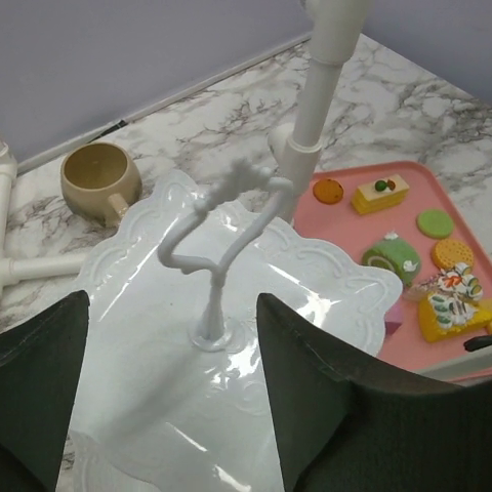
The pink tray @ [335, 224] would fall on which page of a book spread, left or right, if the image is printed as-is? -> right
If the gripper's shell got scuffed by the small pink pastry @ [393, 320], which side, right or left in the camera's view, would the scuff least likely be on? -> left
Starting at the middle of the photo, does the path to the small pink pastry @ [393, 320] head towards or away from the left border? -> away from
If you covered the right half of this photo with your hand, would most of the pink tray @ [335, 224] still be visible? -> no
